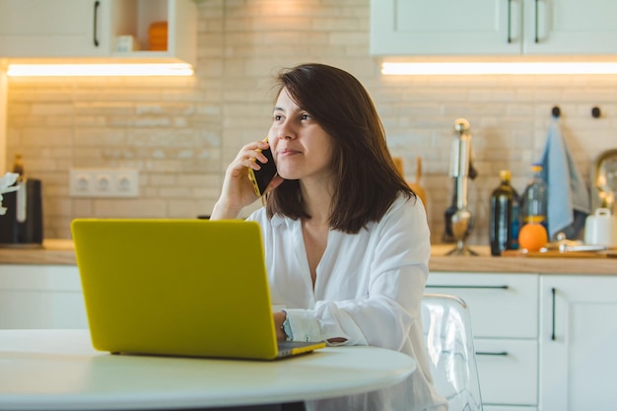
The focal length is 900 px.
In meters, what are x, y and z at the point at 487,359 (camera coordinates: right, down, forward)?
(0.60, 0.51, 3.01)

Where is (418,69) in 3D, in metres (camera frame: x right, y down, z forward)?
(0.44, -0.54, 3.61)

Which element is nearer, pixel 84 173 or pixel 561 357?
pixel 561 357

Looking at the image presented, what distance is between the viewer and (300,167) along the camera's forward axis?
1.93 meters

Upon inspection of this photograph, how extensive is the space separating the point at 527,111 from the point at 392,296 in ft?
6.99

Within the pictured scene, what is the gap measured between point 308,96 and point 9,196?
1933mm

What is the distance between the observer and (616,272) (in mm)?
2959

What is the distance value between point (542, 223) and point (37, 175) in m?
2.10

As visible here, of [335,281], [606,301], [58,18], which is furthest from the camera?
[58,18]

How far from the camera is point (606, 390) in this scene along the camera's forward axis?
2.97m

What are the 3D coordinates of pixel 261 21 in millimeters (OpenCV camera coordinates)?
(-194, -765, 3740)

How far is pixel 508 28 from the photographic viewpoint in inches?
129

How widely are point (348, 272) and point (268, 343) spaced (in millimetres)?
576

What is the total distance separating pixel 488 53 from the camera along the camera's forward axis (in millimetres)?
3311

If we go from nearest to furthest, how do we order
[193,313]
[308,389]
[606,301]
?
[308,389] → [193,313] → [606,301]

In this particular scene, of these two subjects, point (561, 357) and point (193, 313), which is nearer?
point (193, 313)

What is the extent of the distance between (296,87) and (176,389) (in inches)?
37.5

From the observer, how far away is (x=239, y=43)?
374 centimetres

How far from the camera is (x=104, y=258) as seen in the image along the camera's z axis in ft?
4.53

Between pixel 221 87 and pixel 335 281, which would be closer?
pixel 335 281

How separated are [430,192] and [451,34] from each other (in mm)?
670

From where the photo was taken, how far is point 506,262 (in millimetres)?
3004

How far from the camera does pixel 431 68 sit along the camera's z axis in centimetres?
359
